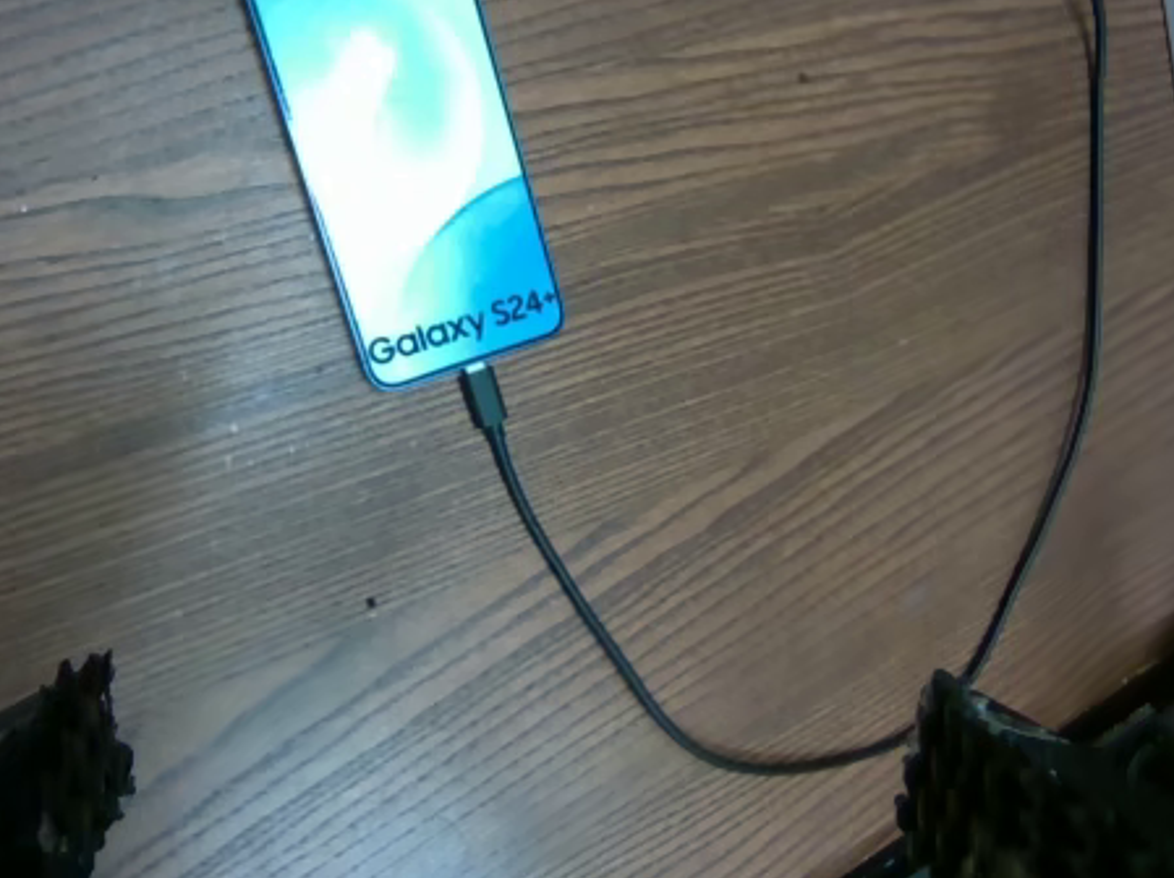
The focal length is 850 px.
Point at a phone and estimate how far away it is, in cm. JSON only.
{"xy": [364, 16], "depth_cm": 27.2}
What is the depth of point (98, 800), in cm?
9.6
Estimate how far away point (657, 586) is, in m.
0.340
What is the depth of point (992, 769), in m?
0.082
